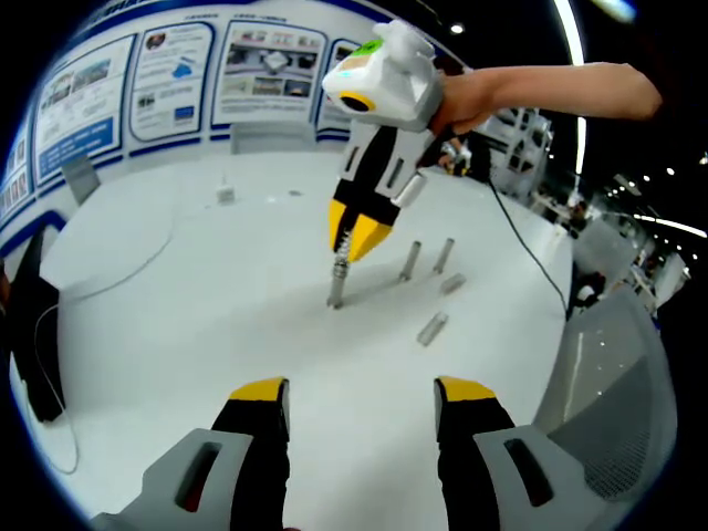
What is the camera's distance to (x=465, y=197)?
0.899 m

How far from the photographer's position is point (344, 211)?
205mm

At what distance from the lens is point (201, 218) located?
13.94 inches

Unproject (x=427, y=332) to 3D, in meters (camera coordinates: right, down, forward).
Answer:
(0.075, 0.066, 0.239)

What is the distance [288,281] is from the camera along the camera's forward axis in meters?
0.276

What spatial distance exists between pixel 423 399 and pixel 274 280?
8.27 inches

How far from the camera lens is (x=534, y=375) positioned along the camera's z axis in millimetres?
213

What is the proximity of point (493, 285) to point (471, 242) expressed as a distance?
16.0cm

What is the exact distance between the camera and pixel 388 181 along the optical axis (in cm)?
17.6

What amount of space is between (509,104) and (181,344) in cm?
40.0

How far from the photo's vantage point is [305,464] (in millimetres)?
122

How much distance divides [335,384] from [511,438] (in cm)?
15.7

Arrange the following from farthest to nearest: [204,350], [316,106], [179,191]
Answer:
1. [316,106]
2. [179,191]
3. [204,350]

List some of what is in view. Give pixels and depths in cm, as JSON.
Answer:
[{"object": "spring", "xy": [343, 247], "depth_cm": 21.8}]

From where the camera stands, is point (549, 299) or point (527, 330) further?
point (549, 299)

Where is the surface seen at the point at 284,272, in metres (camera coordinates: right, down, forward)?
(-0.092, 0.002, 0.287)

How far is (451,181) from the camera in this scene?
1.150 meters

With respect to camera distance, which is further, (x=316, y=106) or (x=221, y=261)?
(x=316, y=106)
